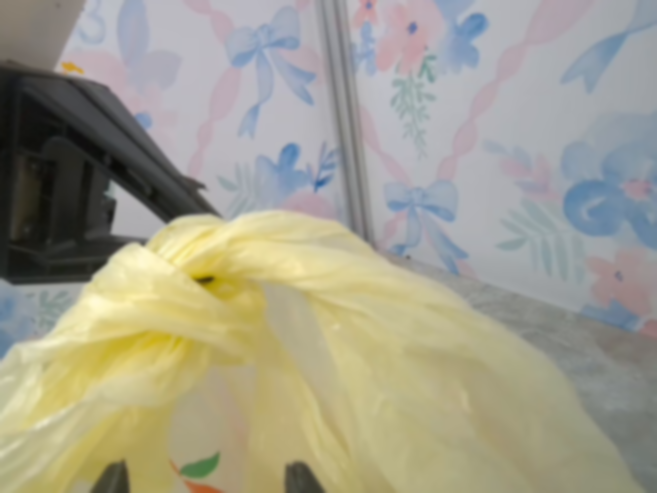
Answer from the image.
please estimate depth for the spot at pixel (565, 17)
50.6 centimetres.
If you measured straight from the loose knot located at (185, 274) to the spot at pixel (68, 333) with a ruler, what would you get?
3.8 centimetres.
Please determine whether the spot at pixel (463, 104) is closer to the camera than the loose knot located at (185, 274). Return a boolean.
False
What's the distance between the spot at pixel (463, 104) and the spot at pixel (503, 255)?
20.4 centimetres.
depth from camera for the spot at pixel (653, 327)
54.7 centimetres.
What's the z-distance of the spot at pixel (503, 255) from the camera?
64.9 centimetres.
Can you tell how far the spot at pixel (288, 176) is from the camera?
72.9 centimetres.
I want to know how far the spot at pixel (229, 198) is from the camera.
66.2 centimetres.
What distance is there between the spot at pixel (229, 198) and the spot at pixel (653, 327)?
54.3 centimetres.
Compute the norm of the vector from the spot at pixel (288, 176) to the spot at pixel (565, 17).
39.5 centimetres.
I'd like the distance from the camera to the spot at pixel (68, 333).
9.7 centimetres.
